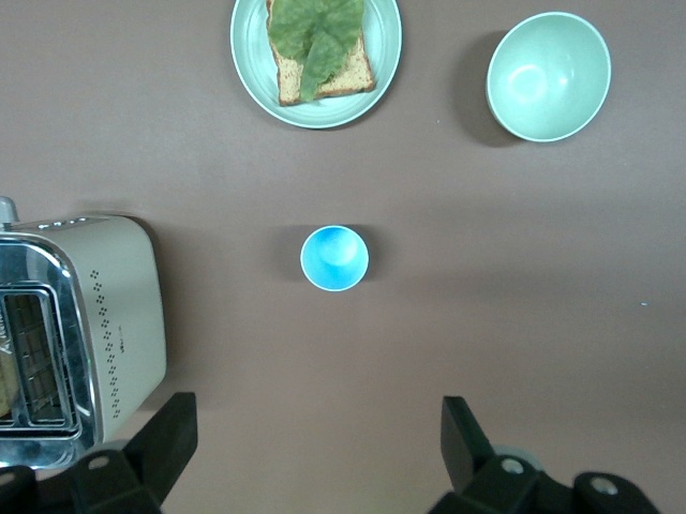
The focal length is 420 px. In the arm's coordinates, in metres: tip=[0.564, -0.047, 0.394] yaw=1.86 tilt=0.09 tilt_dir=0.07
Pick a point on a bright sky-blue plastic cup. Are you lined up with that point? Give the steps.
Bright sky-blue plastic cup: pixel (334, 258)
Spot straight below the gripper: (344, 255)
Offset right in the picture ≈ -0.013 m
Offset up in the picture ≈ -0.005 m
Picture right, in the arm's axes = (cos(yaw), sin(yaw)) = (cos(1.86), sin(1.86)) = (-0.285, 0.958)
Picture up, in the arm's axes = (-sin(yaw), cos(yaw)) = (-0.958, -0.285)
Move = offset right · picture right + offset up · picture up = -0.013 · (-0.285, 0.958) + (-0.005) · (-0.958, -0.285) = (0.008, -0.011) m
New position = tip + move = (0.564, -0.047) + (0.008, -0.011) = (0.572, -0.058) m
Distance to move = √(0.008² + (-0.011)²) = 0.014 m
Lined up (within 0.02 m)? 0.014 < 0.02, so yes
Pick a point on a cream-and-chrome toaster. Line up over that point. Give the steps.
Cream-and-chrome toaster: pixel (71, 332)
Spot straight below the gripper: (344, 255)
Offset right in the picture ≈ -0.264 m
Offset up in the picture ≈ -0.045 m
Picture right, in the arm's axes = (cos(yaw), sin(yaw)) = (cos(1.86), sin(1.86)) = (-0.285, 0.958)
Picture up, in the arm's axes = (-sin(yaw), cos(yaw)) = (-0.958, -0.285)
Move = offset right · picture right + offset up · picture up = -0.264 · (-0.285, 0.958) + (-0.045) · (-0.958, -0.285) = (0.118, -0.240) m
New position = tip + move = (0.564, -0.047) + (0.118, -0.240) = (0.682, -0.287) m
Distance to move = √(0.118² + (-0.240)²) = 0.267 m
Lined up to begin with (within 0.02 m)? 0.267 ≥ 0.02, so no
